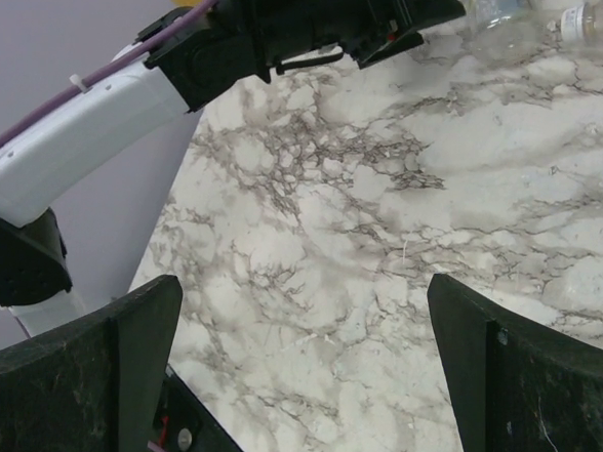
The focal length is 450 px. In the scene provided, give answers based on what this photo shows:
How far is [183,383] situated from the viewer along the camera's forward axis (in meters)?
0.67

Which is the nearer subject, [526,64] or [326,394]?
[526,64]

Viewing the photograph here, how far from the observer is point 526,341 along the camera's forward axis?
3.34 inches

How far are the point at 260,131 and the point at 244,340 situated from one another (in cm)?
32.0

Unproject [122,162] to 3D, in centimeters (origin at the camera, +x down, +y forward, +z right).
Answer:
(-11.7, 82.9, -32.7)

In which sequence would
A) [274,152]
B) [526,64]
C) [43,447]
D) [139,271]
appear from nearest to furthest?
1. [43,447]
2. [526,64]
3. [274,152]
4. [139,271]

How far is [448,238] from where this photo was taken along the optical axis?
17.10 inches

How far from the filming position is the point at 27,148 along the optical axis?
362 mm

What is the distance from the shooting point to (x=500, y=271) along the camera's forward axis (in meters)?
0.39

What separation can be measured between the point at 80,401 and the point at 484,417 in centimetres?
8.6

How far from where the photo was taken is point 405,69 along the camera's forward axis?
1.749ft

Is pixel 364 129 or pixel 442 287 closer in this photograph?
pixel 442 287

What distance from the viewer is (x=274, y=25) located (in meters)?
0.38

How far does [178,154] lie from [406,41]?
535mm

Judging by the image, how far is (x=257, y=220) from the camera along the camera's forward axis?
648 millimetres

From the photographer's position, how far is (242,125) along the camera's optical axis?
745 millimetres

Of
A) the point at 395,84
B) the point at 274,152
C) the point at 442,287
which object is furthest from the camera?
the point at 274,152

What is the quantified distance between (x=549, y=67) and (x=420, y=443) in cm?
37.2

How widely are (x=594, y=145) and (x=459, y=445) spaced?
0.28 metres

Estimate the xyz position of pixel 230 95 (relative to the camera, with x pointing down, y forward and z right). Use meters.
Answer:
(-0.233, 0.801, -0.126)

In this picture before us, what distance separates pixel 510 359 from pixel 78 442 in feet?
0.28

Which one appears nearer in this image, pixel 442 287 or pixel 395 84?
pixel 442 287

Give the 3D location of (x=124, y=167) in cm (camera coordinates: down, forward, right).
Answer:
(-10.8, 83.2, -32.4)
